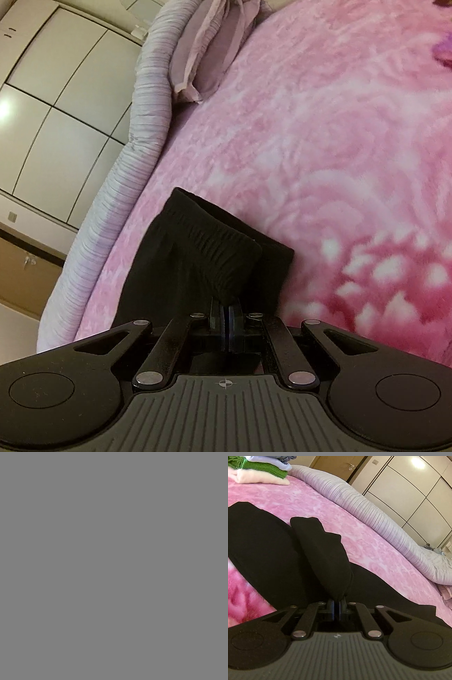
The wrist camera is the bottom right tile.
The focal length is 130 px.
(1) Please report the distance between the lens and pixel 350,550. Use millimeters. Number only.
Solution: 369
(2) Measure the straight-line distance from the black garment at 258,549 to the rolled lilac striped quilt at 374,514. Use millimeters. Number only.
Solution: 765
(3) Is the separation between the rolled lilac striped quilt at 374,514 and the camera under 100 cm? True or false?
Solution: True
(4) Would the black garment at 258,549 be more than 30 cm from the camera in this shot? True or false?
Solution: False
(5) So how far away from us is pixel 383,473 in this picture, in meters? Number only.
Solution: 1.629
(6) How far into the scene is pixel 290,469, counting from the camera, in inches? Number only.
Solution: 17.0
